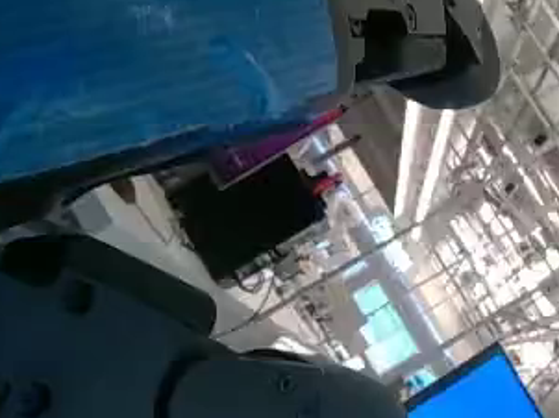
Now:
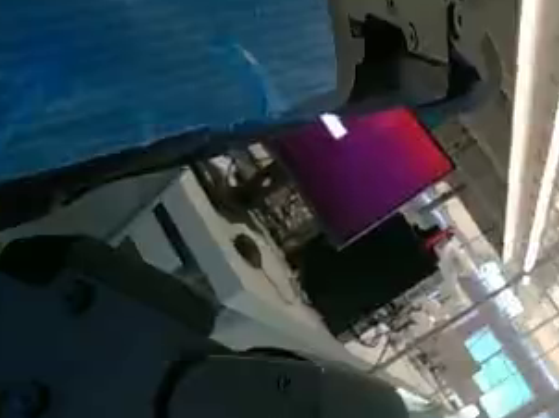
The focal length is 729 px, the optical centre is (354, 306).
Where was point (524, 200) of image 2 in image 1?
[418, 154]
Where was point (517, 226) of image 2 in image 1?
[409, 180]
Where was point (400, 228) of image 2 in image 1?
[288, 173]
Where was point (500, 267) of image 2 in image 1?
[391, 221]
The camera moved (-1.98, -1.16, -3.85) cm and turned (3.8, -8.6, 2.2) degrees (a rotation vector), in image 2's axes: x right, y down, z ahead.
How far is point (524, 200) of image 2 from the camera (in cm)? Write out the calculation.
Match in image 1: (418, 154)
Lens distortion: small
With the camera's turn undone = (418, 154) rotated by (-3.8, 8.6, -2.2) degrees = (524, 196)
Disparity in y = 196 - 200 = -4 px, too small to triangulate
Depth ≈ 570.4 cm
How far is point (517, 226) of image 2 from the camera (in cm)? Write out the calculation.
Match in image 1: (409, 180)
Lens distortion: small
With the camera's turn undone = (409, 180) rotated by (-3.8, 8.6, -2.2) degrees = (516, 223)
Disparity in y = 223 - 226 = -3 px, too small to triangulate
Depth ≈ 573.3 cm
